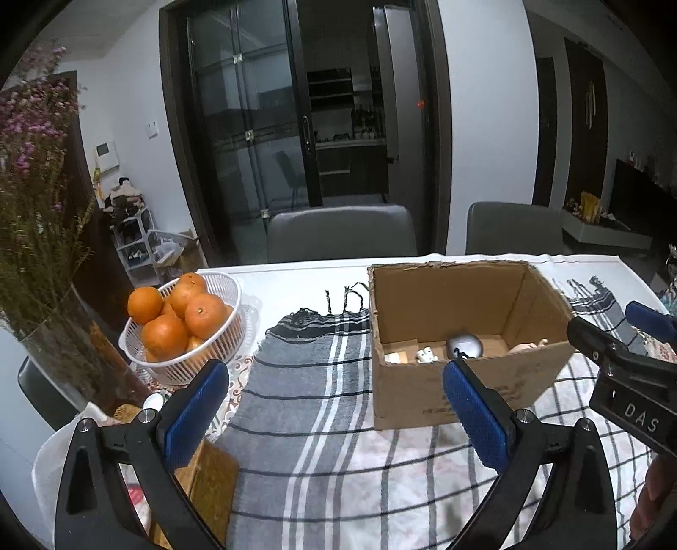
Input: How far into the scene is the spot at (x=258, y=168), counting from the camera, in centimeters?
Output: Its depth is about 136.2 centimeters.
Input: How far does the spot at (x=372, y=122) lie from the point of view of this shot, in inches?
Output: Roughly 113.7 inches from the viewpoint.
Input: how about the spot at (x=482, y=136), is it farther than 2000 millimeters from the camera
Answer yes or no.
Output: no
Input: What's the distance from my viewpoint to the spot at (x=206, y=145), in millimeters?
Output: Roughly 1270 millimeters from the viewpoint.
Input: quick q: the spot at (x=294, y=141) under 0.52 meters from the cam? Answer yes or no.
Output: no
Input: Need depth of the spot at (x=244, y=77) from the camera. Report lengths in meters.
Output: I'd estimate 1.021 meters.
